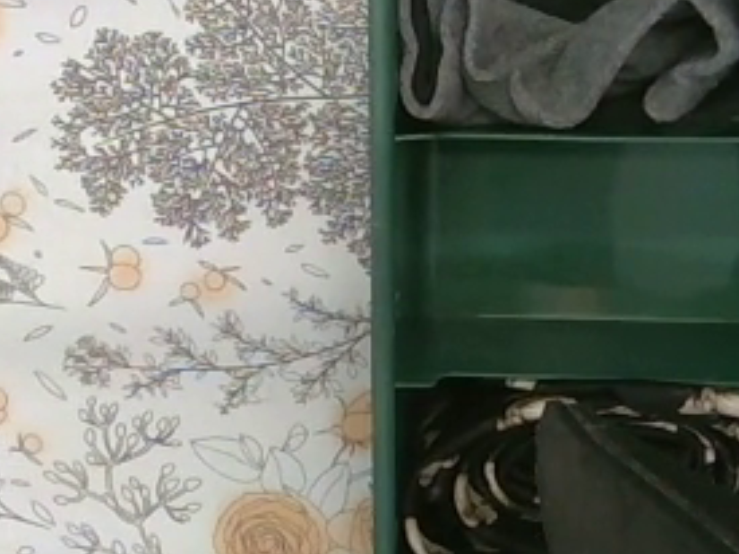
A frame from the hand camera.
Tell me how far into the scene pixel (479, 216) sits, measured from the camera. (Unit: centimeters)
Pixel (479, 216) sits about 33 cm away.

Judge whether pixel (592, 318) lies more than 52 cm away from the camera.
no

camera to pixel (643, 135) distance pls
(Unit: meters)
Maybe 0.26 m.

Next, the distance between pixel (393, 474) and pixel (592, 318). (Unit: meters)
I get 0.10 m.

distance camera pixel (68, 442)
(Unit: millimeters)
The depth is 355 mm.

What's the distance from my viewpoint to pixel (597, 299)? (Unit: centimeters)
Roughly 33 cm.

